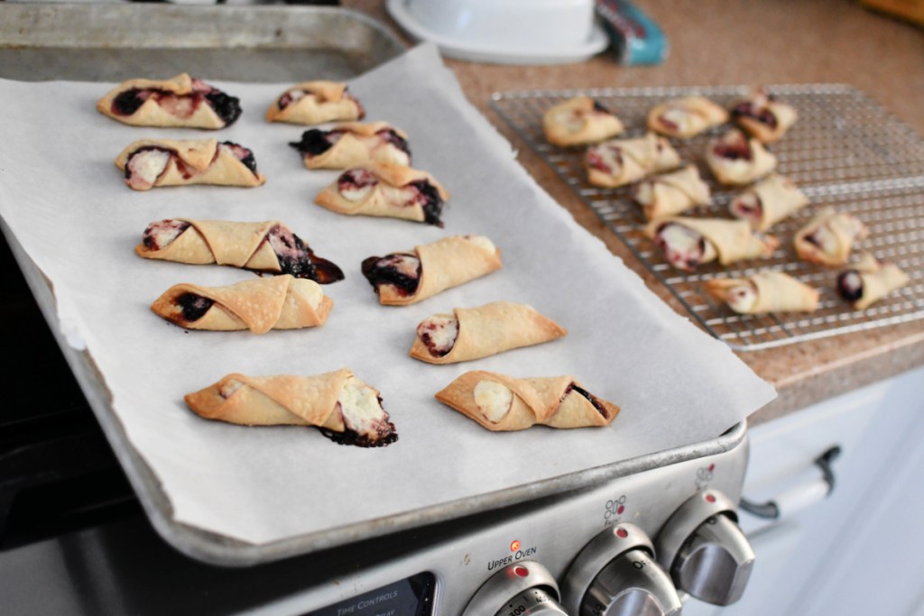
What's your best estimate of how long the pastry with dark berry filling seen at (300, 406) is? [cm] Just the number.

9

Jaw opening for the oven knob seen at (706, 549)? [cm] Just the number.

5

Not the pixel distance, the real one: how far is the oven knob seen at (706, 549) from the pastry with dark berry filling seen at (300, 406)? [cm] Just the number.

20

